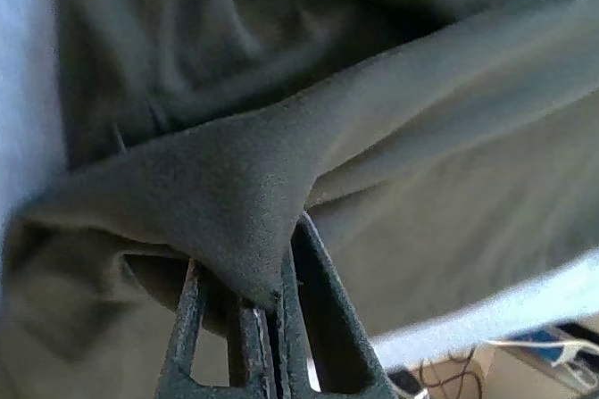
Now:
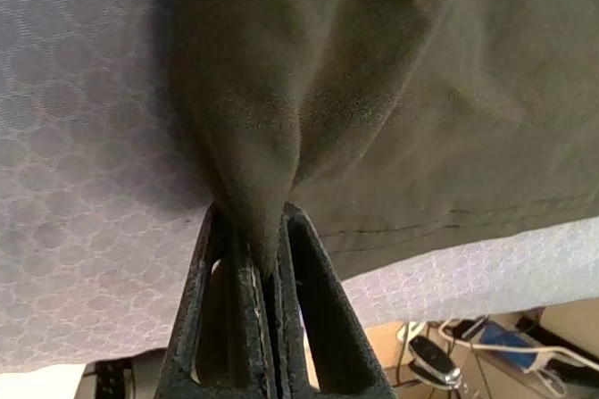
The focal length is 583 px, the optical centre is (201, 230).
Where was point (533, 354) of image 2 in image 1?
[559, 348]
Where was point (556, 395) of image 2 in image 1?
[586, 387]
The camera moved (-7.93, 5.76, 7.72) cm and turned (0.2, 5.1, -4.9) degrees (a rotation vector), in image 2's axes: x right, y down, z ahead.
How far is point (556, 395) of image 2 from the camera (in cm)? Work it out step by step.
In image 1: (586, 387)
Lens distortion: too large to triangulate
Estimated depth ≈ 128.0 cm
